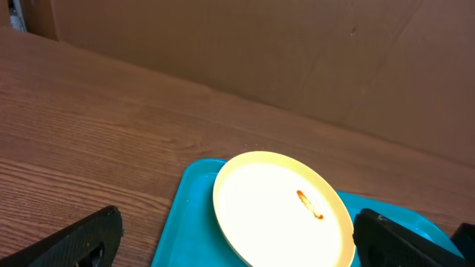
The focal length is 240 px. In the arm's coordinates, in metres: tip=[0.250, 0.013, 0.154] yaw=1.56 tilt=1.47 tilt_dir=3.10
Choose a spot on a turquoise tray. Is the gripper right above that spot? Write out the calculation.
Turquoise tray: pixel (194, 245)
Going straight down, the gripper lands: below the image
Error right in the image ≈ 0.004 m
Error up in the image ≈ 0.088 m
Image right, in the arm's axes = (cos(yaw), sin(yaw)) = (cos(1.56), sin(1.56)) = (0.011, 1.000)
Image up, in the arm's axes = (-sin(yaw), cos(yaw)) = (-1.000, 0.011)
Move = error right × image right + error up × image up = 0.004 × (0.011, 1.000) + 0.088 × (-1.000, 0.011) = (-0.088, 0.005) m
Goal = tip + move = (0.250, 0.013) + (-0.088, 0.005) = (0.162, 0.018) m
Distance to move = √((-0.088)² + 0.005²) = 0.088 m
Lined up (within 0.02 m)? 0.088 ≥ 0.02, so no
